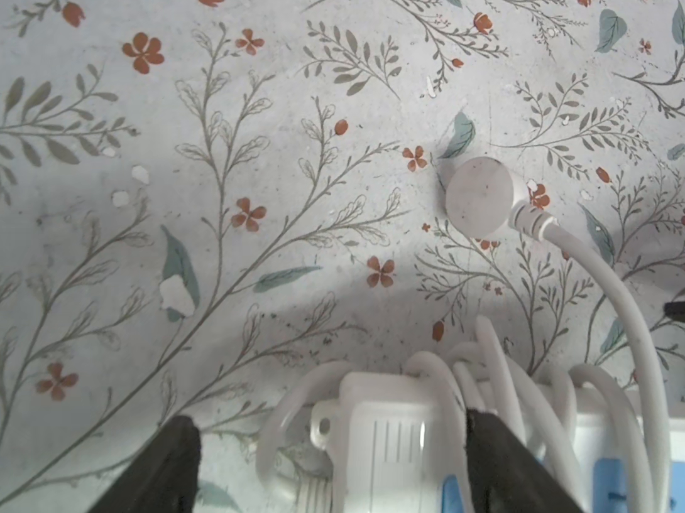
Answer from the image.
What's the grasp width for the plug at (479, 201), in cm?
4.4
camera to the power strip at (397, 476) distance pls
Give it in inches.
5.0
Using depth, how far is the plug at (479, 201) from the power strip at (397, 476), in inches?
4.3
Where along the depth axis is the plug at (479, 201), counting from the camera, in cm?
19.0
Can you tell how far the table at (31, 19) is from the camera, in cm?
16.8
